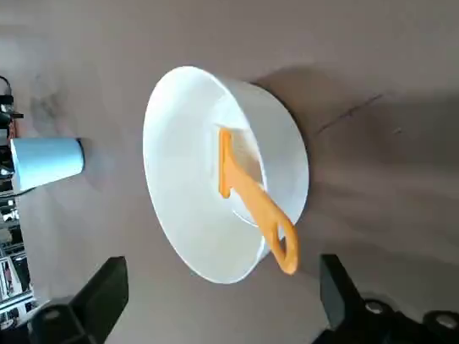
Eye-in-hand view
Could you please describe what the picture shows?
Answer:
A white container holding an orange-handled utensil rests on a plain brownish-grey surface, with a light blue cup to the left and dark gripper fingers at the lower edge.
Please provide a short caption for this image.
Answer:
Orange-handled utensil in a white container
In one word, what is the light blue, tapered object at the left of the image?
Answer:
Cup
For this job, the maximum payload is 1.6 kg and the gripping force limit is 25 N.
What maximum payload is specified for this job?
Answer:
1.6 kg
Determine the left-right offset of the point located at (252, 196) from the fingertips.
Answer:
From here, 0.012 metres right.
